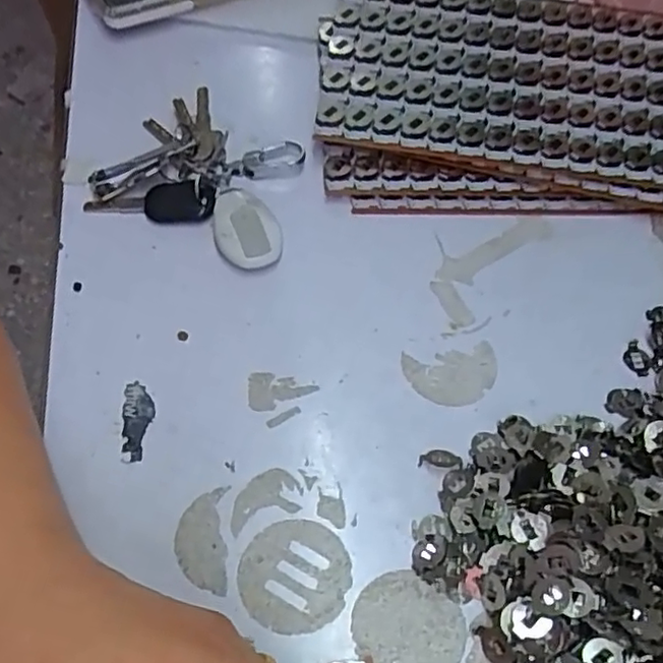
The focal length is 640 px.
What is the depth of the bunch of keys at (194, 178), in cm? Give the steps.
Edges: (88, 179), (282, 254)
Actual size ≈ 13.3 cm
Apparent size = √((282 - 88)² + (254 - 179)²) = 208 px
Distance from the camera = focal length × actual size / apparent size = 640 × 13.3 / 208 = 40.9 cm
